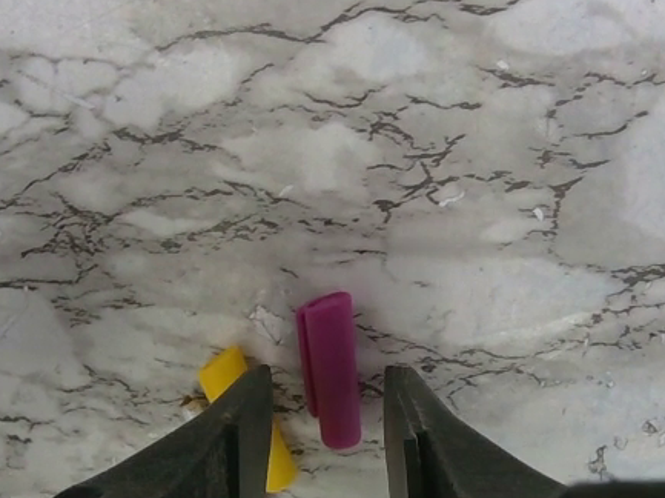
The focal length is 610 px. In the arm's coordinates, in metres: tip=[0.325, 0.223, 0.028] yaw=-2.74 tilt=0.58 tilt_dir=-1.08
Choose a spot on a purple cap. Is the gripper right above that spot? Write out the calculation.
Purple cap: at (327, 334)
Going straight down, the gripper lands at: (329, 369)
Gap right in the image ≈ -0.001 m
Gap up in the image ≈ 0.009 m
Image right, in the arm's axes = (cos(yaw), sin(yaw)) = (cos(-2.74), sin(-2.74)) = (-0.920, -0.391)
Image up, in the arm's axes = (-sin(yaw), cos(yaw)) = (0.391, -0.920)
Move = gap right * image right + gap up * image up = -0.001 * (-0.920, -0.391) + 0.009 * (0.391, -0.920) = (0.004, -0.008) m
Target = tip + move = (0.325, 0.223) + (0.004, -0.008) = (0.329, 0.215) m
Length of the move = sqrt(0.004^2 + (-0.008)^2) = 0.009 m
Lined up (within 0.02 m)? 0.009 < 0.02, so yes
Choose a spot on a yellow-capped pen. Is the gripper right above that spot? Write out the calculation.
Yellow-capped pen: at (228, 365)
Going straight down, the gripper lands at: (329, 369)
Gap right in the image ≈ -0.027 m
Gap up in the image ≈ 0.001 m
Image right, in the arm's axes = (cos(yaw), sin(yaw)) = (cos(-2.74), sin(-2.74)) = (-0.920, -0.391)
Image up, in the arm's axes = (-sin(yaw), cos(yaw)) = (0.391, -0.920)
Move = gap right * image right + gap up * image up = -0.027 * (-0.920, -0.391) + 0.001 * (0.391, -0.920) = (0.025, 0.010) m
Target = tip + move = (0.325, 0.223) + (0.025, 0.010) = (0.350, 0.233) m
Length of the move = sqrt(0.025^2 + 0.010^2) = 0.027 m
Lined up (within 0.02 m)? 0.027 >= 0.02, so no
